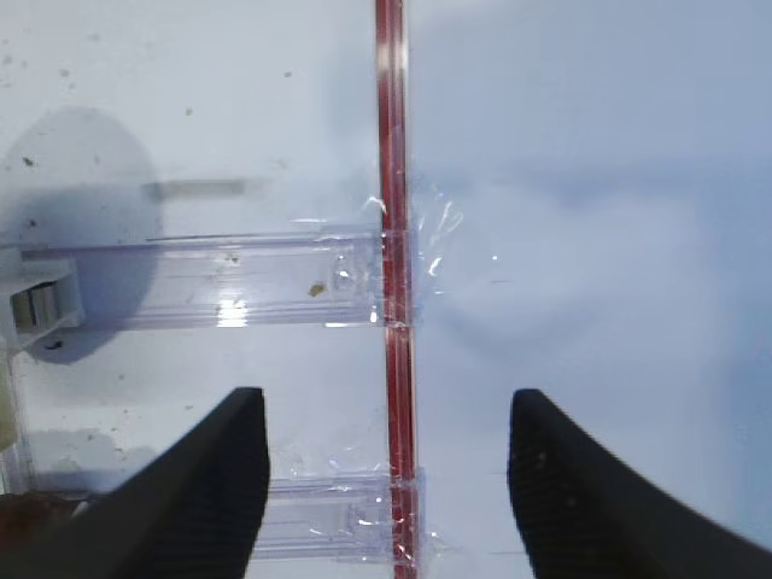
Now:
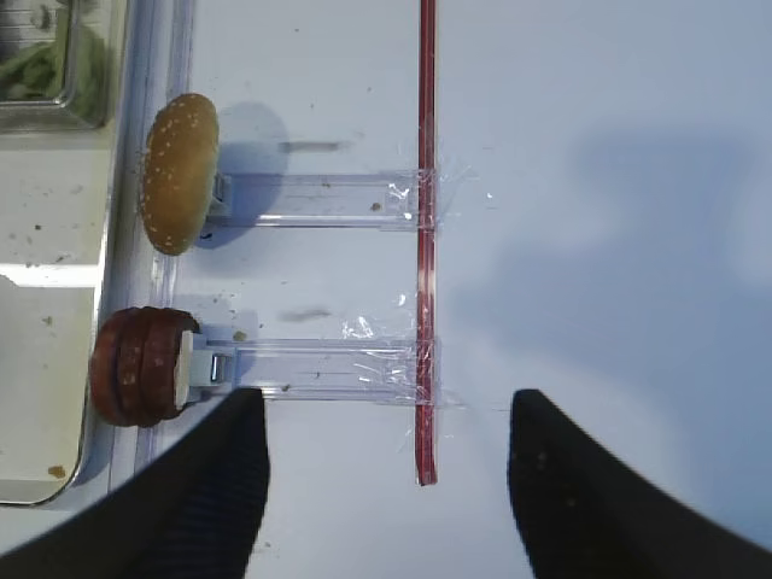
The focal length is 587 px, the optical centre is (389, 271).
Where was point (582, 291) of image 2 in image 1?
[631, 405]
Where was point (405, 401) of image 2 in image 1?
[379, 556]
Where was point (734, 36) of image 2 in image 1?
out of view
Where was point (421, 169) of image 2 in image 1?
[386, 230]
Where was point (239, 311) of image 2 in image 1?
[129, 449]
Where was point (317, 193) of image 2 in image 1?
[220, 270]
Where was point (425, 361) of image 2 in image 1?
[403, 509]
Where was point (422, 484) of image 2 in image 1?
out of view
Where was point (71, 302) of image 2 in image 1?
out of view
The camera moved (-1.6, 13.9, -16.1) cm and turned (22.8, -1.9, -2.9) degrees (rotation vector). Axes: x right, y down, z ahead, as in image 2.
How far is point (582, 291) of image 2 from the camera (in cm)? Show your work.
In image 1: (631, 405)
Lens distortion: small
Without the rotation = (631, 405) rotated by (-22.8, 1.9, 2.9) degrees = (692, 714)
Parallax in y = 714 - 291 = 423 px
Pixels from centre = 714 - 271 = 443 px
Depth = (focal length * move down - pixels from centre * move ahead) / parallax = (587 * 13.9 - 443 * (-16.1)) / 423 = (8159.3 - (-7132.3)) / 423 = 15291.6 / 423 = 36.2 cm
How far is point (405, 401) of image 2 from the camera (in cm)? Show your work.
In image 1: (379, 556)
Lens distortion: small
Without the rotation = (379, 556) rotated by (-22.8, 1.9, 2.9) degrees = (372, 938)
Parallax in y = 938 - 401 = 537 px
Pixels from centre = 938 - 271 = 667 px
Depth = (focal length * move down - pixels from centre * move ahead) / parallax = (587 * 13.9 - 667 * (-16.1)) / 537 = (8159.3 - (-10738.7)) / 537 = 18898 / 537 = 35.2 cm
